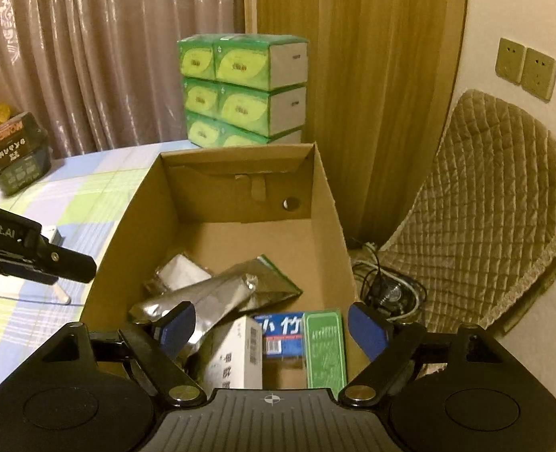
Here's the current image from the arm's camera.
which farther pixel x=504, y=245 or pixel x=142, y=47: Pixel x=142, y=47.
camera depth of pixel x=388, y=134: 71.4 centimetres.
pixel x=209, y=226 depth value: 45.1 centimetres.
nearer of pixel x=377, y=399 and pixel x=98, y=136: Pixel x=377, y=399.
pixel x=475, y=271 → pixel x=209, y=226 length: 51.8 centimetres.
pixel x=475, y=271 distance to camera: 51.0 centimetres.
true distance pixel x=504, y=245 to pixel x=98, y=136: 176.6 centimetres.
